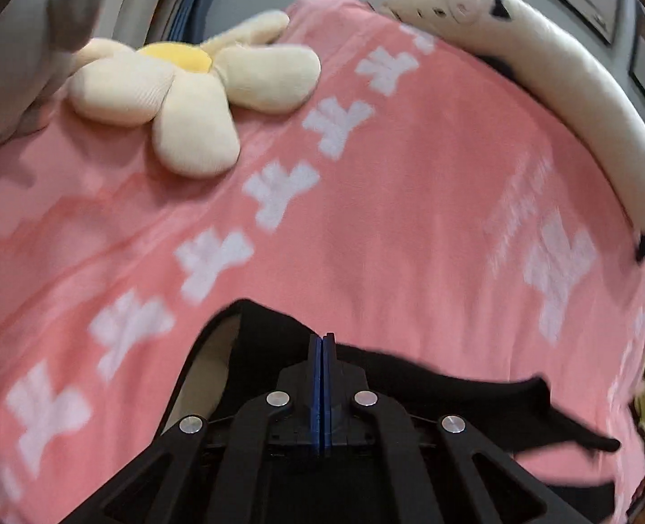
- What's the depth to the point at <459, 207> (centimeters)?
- approx. 45.0 cm
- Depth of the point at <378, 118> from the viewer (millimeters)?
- approx. 449 mm
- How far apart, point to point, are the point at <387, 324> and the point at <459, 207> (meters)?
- approx. 0.245 m
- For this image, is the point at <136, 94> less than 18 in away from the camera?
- yep
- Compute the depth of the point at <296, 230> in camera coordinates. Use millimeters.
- approx. 426 mm
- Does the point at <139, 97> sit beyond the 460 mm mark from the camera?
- nope
